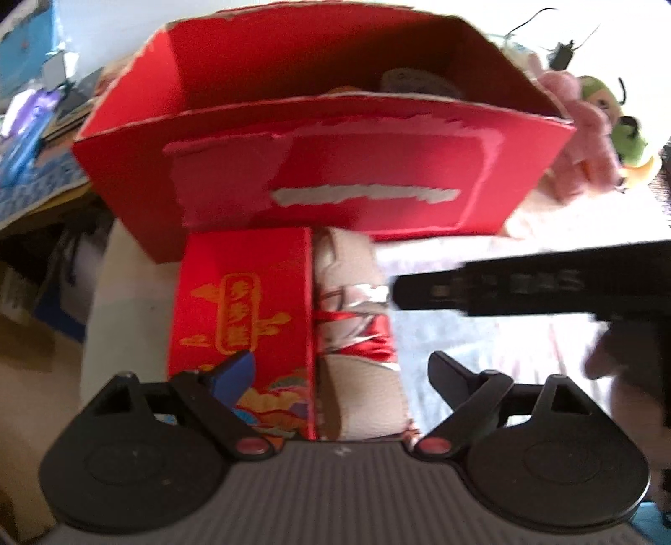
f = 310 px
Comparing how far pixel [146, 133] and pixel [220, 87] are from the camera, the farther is pixel [220, 87].
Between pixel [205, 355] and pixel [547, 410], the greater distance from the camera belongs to pixel [205, 355].
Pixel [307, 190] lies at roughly 6.7 in from the camera.
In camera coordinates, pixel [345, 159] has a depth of 6.1 in.
